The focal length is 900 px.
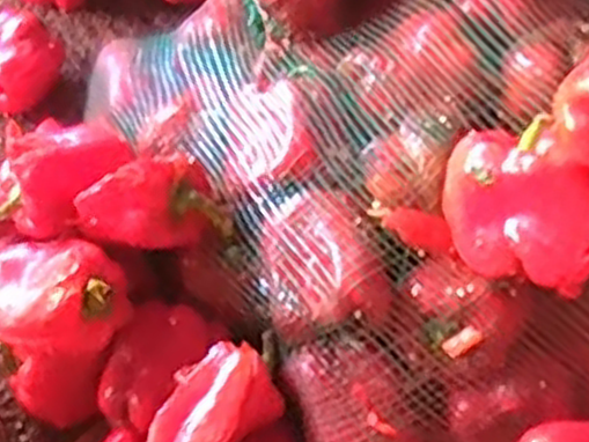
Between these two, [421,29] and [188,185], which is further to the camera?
[421,29]

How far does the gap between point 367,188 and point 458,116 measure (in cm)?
8.6

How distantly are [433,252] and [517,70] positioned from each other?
0.543 feet

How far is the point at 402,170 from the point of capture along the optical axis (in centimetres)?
69.8

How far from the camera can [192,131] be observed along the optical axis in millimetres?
750

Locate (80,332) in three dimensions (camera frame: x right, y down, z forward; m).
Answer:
(-0.161, 0.085, 0.664)

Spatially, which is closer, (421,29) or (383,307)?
(383,307)

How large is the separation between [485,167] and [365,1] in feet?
0.768

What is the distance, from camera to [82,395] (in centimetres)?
71.7

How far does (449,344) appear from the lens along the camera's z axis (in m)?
0.670

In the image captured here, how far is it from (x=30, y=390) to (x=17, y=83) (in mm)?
309

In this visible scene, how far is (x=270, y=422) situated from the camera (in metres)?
0.693

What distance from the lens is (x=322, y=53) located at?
0.800 m

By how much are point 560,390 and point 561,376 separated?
0.40 inches

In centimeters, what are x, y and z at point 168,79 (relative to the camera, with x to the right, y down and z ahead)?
(-11.3, -12.7, 80.0)

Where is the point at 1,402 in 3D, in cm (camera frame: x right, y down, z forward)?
(-25.0, 15.7, 74.4)

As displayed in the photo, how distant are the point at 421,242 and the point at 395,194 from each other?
41 mm

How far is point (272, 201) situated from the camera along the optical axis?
70.2 cm

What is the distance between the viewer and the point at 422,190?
69.0 cm

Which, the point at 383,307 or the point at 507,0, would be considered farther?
the point at 507,0

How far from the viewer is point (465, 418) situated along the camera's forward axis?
27.33 inches
